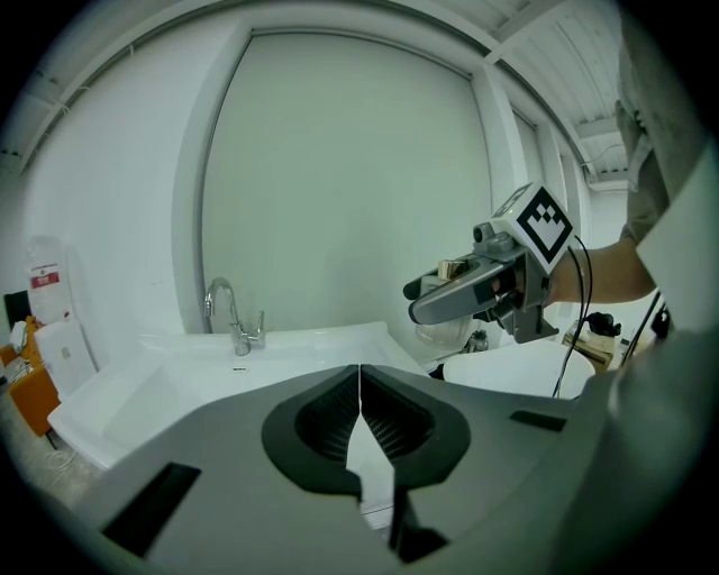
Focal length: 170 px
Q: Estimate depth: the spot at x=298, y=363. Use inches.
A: About 19.0 in.
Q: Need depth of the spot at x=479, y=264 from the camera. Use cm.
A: About 14.9 cm.
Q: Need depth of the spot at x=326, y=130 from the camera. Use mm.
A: About 564 mm.
